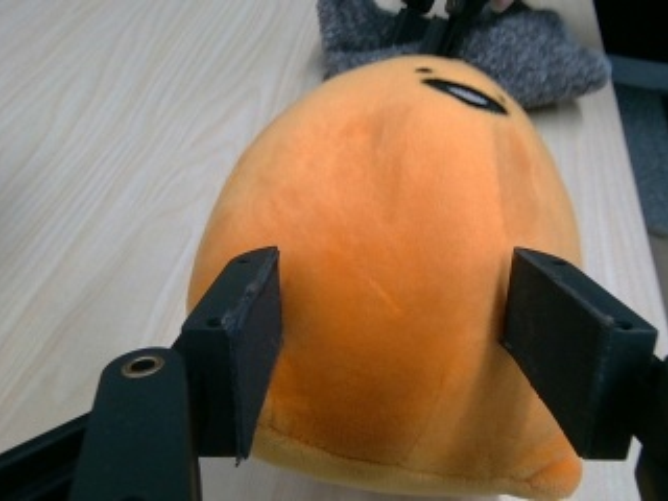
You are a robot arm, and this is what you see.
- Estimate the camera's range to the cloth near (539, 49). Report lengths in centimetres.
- 27 centimetres
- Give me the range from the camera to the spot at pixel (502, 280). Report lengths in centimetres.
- 10 centimetres
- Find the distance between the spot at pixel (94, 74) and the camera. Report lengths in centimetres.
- 34 centimetres
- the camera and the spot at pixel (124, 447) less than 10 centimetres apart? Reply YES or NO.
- YES
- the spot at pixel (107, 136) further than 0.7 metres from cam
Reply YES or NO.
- NO
